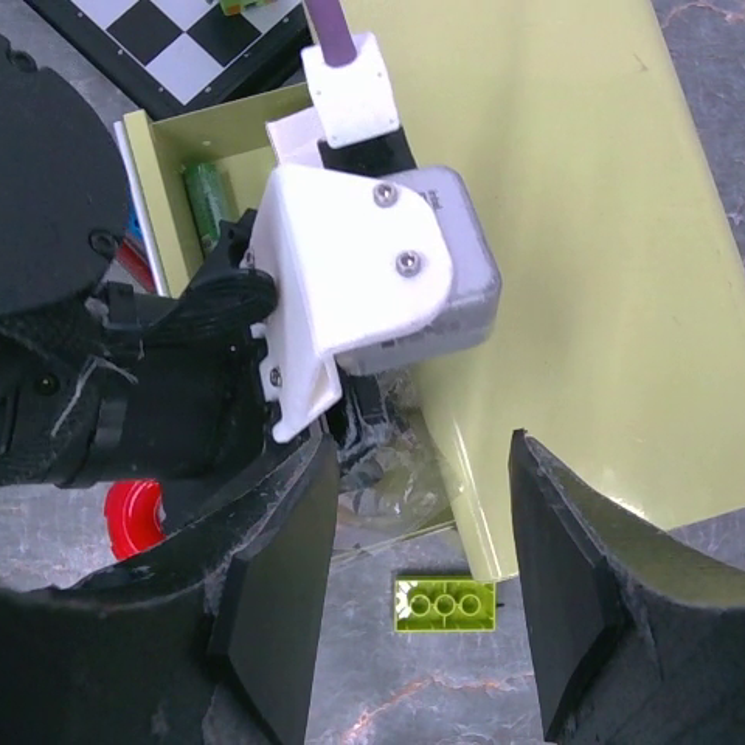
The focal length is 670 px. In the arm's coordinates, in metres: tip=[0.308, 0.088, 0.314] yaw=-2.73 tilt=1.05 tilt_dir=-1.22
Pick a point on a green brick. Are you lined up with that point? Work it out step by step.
Green brick: at (444, 604)
Going straight down, the gripper lands at: (377, 470)
Gap right in the picture ≈ 0.044 m
Gap up in the picture ≈ -0.087 m
Picture right, in the arm's axes = (cos(yaw), sin(yaw)) = (cos(-2.73), sin(-2.73)) = (-0.916, -0.400)
Picture up, in the arm's axes = (-sin(yaw), cos(yaw)) = (0.400, -0.916)
Move = gap right * picture right + gap up * picture up = 0.044 * (-0.916, -0.400) + (-0.087) * (0.400, -0.916) = (-0.075, 0.062) m
Goal = tip + move = (0.308, 0.088) + (-0.075, 0.062) = (0.233, 0.150) m
Distance to move = sqrt((-0.075)^2 + 0.062^2) = 0.097 m
Lined up (within 0.02 m)? 0.097 >= 0.02, so no
